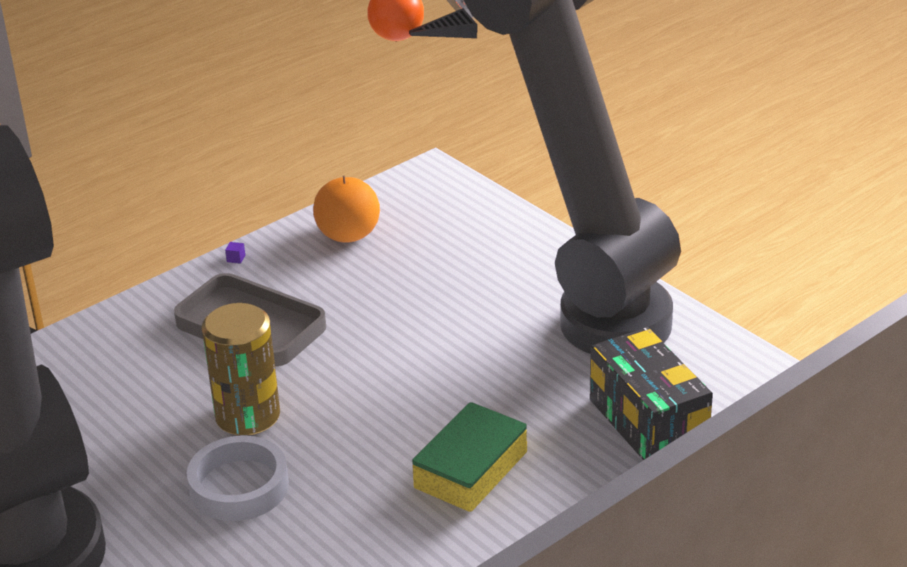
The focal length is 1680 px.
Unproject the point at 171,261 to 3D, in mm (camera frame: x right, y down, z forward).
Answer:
(-538, -41, 3215)

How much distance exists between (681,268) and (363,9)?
129.2 cm

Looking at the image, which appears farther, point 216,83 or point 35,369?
point 216,83

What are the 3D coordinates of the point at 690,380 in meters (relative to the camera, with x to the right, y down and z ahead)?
(0.228, 0.093, 1.620)

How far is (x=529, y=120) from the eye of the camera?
360.8 centimetres

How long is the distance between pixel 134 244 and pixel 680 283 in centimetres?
105.4

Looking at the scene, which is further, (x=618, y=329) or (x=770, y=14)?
(x=770, y=14)

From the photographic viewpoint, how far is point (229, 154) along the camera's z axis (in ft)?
11.588

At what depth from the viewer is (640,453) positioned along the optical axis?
5.358 feet

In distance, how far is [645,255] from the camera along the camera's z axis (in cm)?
171.9

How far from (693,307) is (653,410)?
27.7 cm

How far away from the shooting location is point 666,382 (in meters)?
1.619

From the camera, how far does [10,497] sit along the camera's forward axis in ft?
4.716

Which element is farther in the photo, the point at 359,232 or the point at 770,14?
the point at 770,14

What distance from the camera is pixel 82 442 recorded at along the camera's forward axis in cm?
145.1

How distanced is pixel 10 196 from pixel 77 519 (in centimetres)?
39.7

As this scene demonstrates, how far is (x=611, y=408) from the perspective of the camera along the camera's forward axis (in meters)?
1.666
